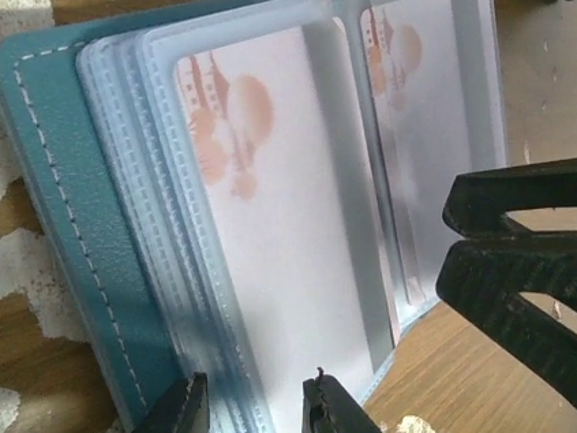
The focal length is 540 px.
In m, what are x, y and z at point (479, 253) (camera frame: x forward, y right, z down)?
(0.114, 0.040, 0.008)

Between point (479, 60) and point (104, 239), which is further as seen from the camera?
point (479, 60)

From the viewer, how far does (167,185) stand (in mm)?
84

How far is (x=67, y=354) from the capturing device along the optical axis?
85mm

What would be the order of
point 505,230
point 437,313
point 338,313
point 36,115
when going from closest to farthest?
point 36,115, point 338,313, point 505,230, point 437,313

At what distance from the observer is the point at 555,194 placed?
138mm

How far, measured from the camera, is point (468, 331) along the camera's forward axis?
0.710 ft

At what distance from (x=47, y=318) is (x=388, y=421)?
12.1cm

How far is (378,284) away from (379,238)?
12 mm

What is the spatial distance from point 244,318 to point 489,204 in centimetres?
8.1

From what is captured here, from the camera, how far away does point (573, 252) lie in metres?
0.106

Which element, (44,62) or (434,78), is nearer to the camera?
(44,62)

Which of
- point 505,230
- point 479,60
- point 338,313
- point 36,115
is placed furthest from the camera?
point 479,60

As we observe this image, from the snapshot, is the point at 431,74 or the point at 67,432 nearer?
the point at 67,432

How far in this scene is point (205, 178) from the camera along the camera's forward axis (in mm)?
87

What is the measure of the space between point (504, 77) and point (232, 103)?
7.22 inches

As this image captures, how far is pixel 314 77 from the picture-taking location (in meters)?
0.110

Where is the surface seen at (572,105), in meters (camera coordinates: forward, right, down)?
(0.329, 0.169, -0.066)

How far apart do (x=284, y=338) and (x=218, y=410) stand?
0.019m

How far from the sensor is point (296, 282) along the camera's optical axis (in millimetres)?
108

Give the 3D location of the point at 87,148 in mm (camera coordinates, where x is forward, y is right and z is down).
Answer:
(79, -30, -10)

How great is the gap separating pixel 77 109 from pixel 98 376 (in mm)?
45

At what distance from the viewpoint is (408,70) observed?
0.145 m
